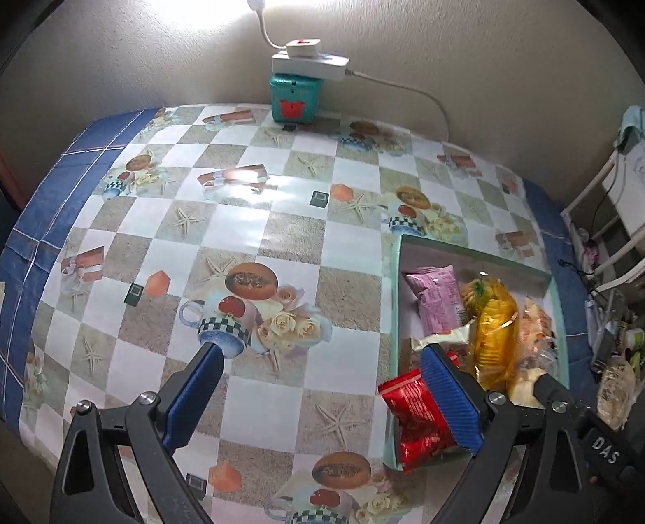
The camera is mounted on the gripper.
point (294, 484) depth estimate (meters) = 0.155
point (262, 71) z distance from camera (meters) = 0.360
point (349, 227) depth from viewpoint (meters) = 0.293
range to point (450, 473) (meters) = 0.165
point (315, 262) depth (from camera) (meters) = 0.265
